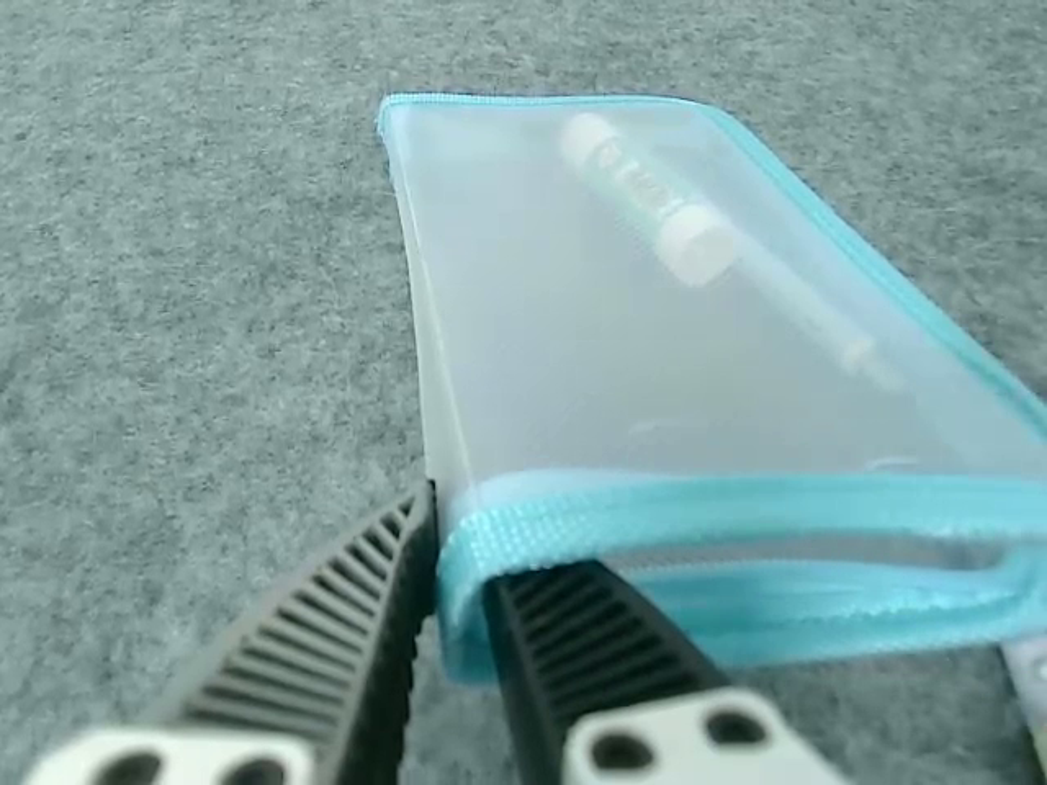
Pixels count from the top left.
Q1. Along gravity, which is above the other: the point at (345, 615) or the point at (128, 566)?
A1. point at (345, 615)

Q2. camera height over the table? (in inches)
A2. 7.6

